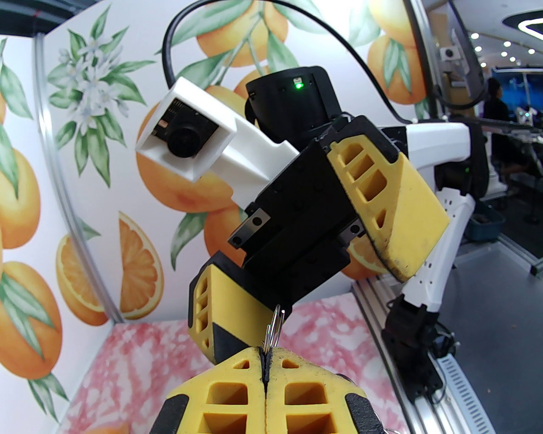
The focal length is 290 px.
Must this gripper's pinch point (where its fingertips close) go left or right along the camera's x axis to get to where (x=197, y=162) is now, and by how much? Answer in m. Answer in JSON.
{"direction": "left", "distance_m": 0.030}

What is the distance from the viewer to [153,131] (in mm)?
133

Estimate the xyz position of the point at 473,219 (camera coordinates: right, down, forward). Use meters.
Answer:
(0.748, 0.004, 0.818)

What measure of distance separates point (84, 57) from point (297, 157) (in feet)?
2.372

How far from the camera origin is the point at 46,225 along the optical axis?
1.862ft

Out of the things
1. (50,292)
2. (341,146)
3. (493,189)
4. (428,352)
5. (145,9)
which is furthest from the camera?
(493,189)

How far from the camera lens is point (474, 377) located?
1.103 feet

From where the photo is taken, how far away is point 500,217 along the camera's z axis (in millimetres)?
693

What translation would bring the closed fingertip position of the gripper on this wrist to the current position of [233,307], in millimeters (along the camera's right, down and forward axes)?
(-12, 1, 53)

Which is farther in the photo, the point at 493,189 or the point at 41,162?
the point at 493,189

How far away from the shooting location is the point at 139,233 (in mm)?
695

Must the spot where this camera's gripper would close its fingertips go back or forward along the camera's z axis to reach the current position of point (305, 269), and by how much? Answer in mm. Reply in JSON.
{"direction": "forward", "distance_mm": 88}

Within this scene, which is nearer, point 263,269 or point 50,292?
point 263,269

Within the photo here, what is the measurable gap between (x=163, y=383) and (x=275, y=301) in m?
0.504

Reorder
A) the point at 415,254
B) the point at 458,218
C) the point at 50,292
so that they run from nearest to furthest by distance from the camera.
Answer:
1. the point at 415,254
2. the point at 458,218
3. the point at 50,292

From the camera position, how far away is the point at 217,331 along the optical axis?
0.124 meters

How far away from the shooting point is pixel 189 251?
0.713 metres

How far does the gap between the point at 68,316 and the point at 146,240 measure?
31.6 cm

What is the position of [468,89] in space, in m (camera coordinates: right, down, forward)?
(0.527, -0.335, 0.531)

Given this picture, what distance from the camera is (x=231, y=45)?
546 millimetres

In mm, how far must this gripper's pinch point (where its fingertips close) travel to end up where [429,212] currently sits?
84

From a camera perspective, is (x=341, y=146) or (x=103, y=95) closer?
(x=341, y=146)

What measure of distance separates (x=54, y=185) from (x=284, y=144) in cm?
74.2

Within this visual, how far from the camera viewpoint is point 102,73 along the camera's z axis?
1.808 feet

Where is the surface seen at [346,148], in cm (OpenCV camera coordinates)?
(3.7, -3.2, 12.5)

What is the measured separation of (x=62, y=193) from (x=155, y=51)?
44.7 centimetres

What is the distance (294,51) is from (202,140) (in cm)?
53.8
